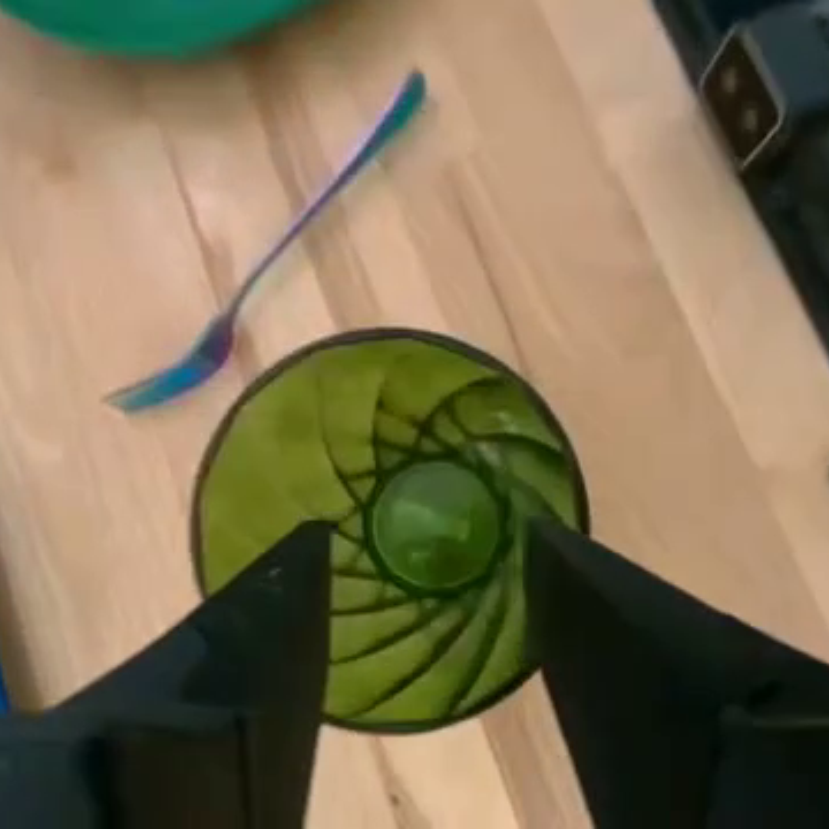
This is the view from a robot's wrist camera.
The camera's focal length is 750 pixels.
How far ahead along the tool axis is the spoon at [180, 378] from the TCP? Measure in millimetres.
241 millimetres
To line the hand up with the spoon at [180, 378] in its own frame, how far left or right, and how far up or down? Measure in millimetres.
left 97 millimetres, down 45 millimetres
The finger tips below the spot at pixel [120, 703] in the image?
no
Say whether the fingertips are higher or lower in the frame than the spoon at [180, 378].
lower
